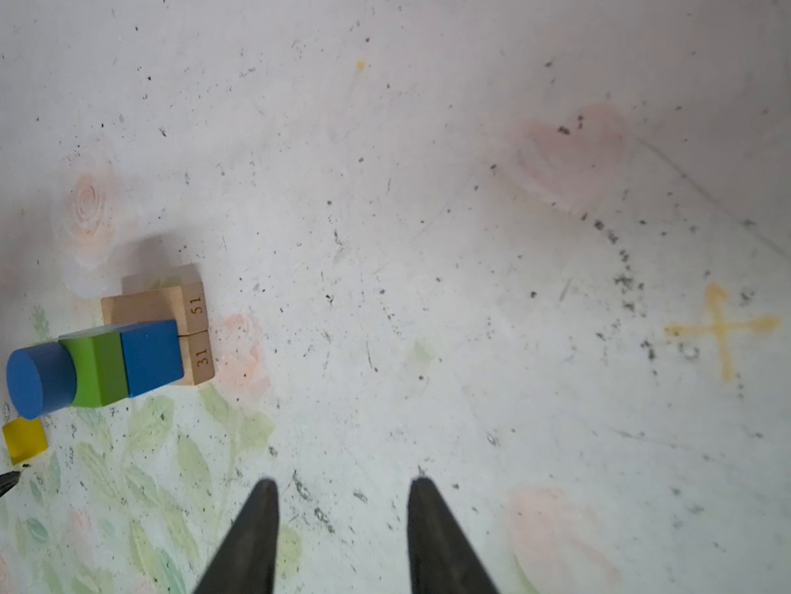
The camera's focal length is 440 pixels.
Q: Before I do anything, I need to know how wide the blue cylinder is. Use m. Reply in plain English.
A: About 0.031m across.
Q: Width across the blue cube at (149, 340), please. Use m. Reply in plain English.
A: About 0.027m across.
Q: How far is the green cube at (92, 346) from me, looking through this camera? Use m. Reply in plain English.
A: I'd estimate 0.196m.
